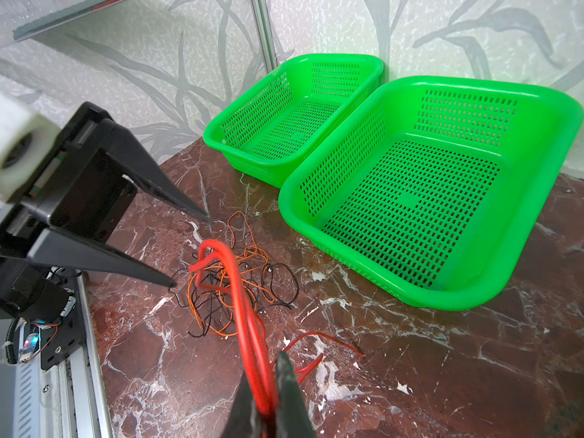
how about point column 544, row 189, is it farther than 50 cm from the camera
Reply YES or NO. NO
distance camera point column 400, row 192 Around 44.3 cm
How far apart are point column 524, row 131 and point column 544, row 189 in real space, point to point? Around 17.3 cm
